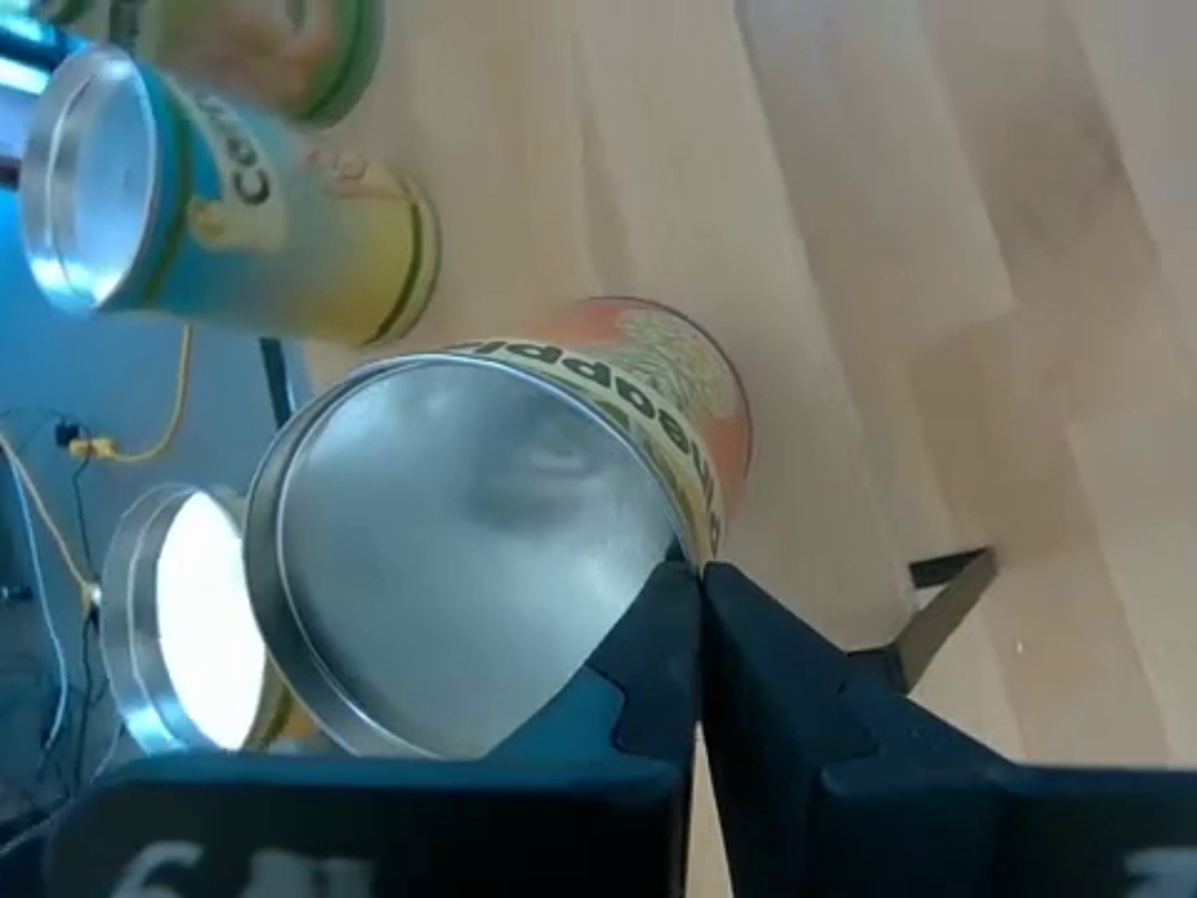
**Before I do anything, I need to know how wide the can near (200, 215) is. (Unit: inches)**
2.4 inches.

